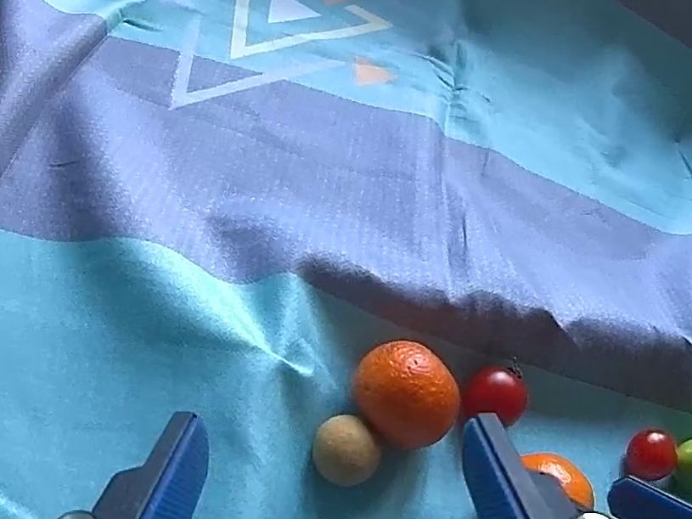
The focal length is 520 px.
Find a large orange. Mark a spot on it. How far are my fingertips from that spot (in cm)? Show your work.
Where the fingertips would meet: pixel (340, 429), depth ≈ 13.1 cm
Large orange: pixel (407, 402), depth ≈ 18.3 cm
Forward = object depth - fingertip depth = 18.3 - 13.1 = 5.2 cm
Right of the fingertips ≈ 2.4 cm
Down from the fingertips ≈ 0.4 cm
Total distance = √(forward² + right² + down²) = √(5.2² + 2.4² + 0.4²) = 5.7 cm
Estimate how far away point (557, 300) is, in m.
0.231
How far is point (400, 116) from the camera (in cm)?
31.0
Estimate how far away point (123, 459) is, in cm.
16.5
